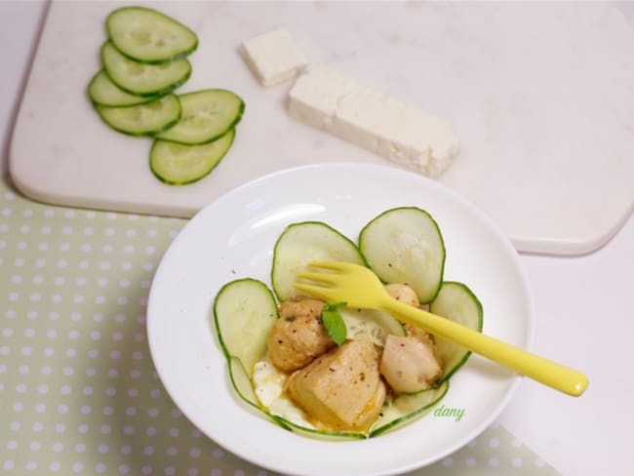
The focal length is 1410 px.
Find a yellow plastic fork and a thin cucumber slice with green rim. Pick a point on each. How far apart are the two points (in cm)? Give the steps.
Yellow plastic fork: at (473, 340), depth ≈ 62.9 cm
Thin cucumber slice with green rim: at (458, 313), depth ≈ 65.7 cm
Gap across the image ≈ 1.1 cm
Depth gap = 65.7 − 62.9 = 2.8 cm
Distance = √(gap across the image² + depth gap²) = √(1.1² + 2.8²) = 3.0 cm
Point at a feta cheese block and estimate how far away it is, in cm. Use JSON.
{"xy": [374, 121], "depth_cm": 80.1}
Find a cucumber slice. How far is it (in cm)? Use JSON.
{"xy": [244, 321], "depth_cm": 66.9}
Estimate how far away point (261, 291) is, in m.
0.676
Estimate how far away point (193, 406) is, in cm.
62.8
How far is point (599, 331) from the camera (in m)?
0.734
